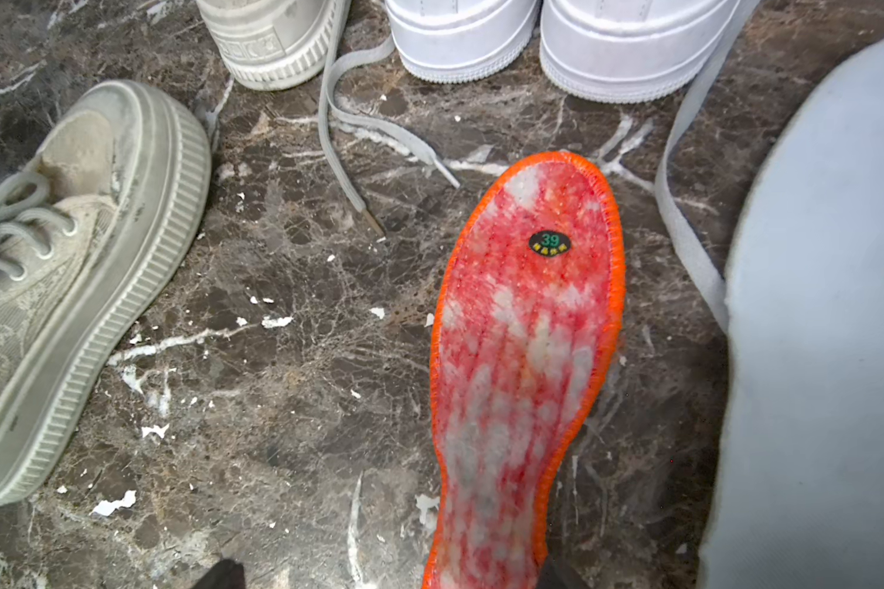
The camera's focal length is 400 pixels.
If the camera rolled a full turn around its lens axis, which side of the image would the shoe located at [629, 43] be on, left or right?
right
Scanning this photo from top to bottom, which of the shoe or the insole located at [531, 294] do you reach last?
the insole
Trimming the image from the top edge downward, which of the shoe or the insole stays visible longer?
the insole
From the camera's view, which way should the gripper move to reach the insole: right or left?
right
Suppose the shoe was the goal and the gripper had been traveling to the right as the camera sees it. Has it overshot or stopped short?
stopped short
